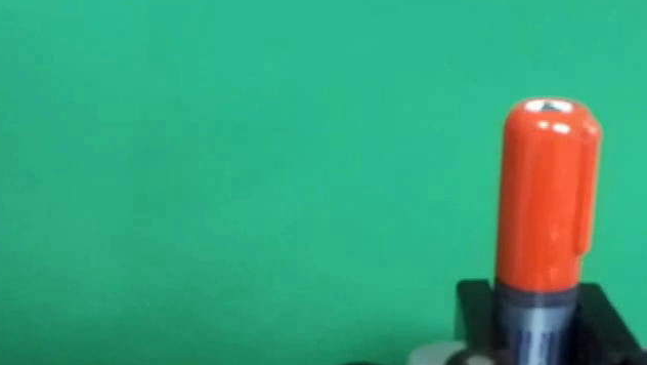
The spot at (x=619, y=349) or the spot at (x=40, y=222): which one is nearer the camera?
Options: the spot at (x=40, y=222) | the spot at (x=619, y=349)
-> the spot at (x=619, y=349)
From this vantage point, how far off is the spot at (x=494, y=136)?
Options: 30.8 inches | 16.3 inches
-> 16.3 inches
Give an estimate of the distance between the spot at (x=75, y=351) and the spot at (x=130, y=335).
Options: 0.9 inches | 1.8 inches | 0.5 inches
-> 0.9 inches
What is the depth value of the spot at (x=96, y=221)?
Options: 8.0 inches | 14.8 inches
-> 14.8 inches
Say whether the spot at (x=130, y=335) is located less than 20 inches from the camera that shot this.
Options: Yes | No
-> Yes
